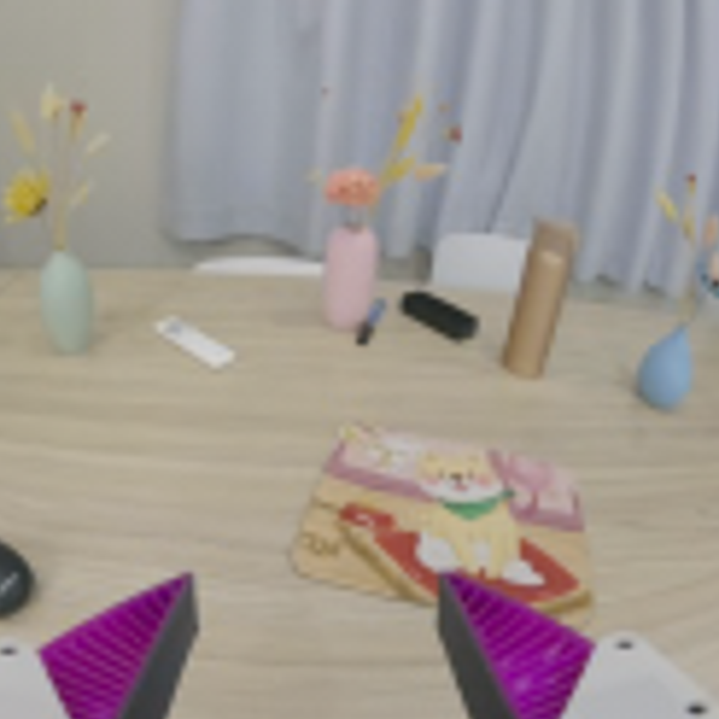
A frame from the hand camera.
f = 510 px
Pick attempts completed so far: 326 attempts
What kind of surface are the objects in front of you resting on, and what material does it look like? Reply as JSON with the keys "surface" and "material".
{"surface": "table", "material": "light wood"}

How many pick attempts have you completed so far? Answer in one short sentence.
I have completed 326 pick attempts so far.

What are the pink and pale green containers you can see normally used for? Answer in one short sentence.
They are normally used for holding and displaying flowers.

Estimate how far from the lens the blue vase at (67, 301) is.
About 540 mm

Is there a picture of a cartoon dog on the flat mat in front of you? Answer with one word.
Yes

